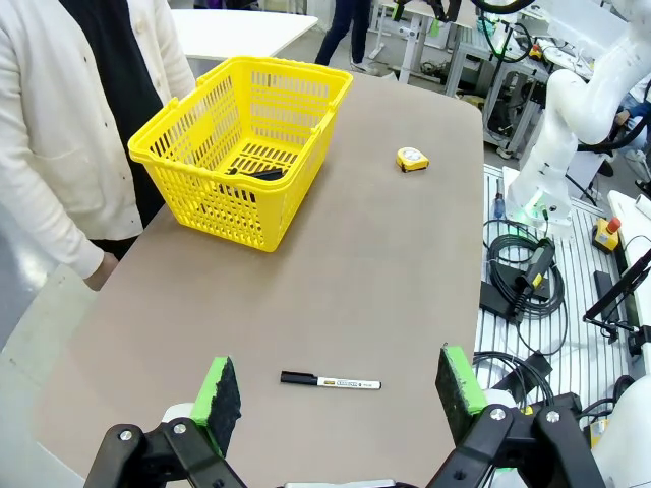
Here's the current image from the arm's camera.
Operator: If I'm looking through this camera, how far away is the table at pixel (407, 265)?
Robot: 0.614 m
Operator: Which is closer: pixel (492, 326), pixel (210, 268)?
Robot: Pixel (210, 268)
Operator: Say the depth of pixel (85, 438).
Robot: 0.386 m
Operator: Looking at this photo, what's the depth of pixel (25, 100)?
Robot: 0.403 m
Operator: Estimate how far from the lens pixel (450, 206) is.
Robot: 0.713 m
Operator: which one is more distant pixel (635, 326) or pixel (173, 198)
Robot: Pixel (635, 326)
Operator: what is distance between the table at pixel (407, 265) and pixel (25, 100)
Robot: 0.694 m
